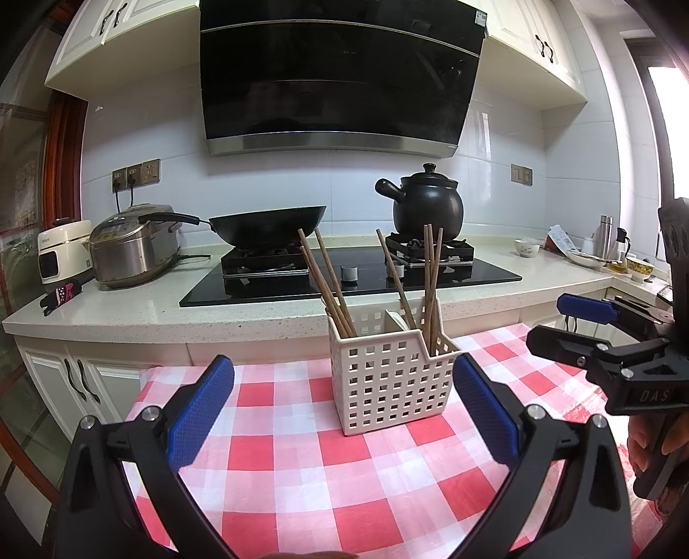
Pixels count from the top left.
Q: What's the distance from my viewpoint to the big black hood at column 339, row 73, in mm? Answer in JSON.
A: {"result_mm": 619}
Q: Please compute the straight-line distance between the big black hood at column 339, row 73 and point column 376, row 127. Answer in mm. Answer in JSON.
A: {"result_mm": 229}
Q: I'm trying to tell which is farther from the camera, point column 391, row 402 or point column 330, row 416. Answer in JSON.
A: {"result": "point column 330, row 416"}
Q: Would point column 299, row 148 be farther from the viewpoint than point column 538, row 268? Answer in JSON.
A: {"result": true}
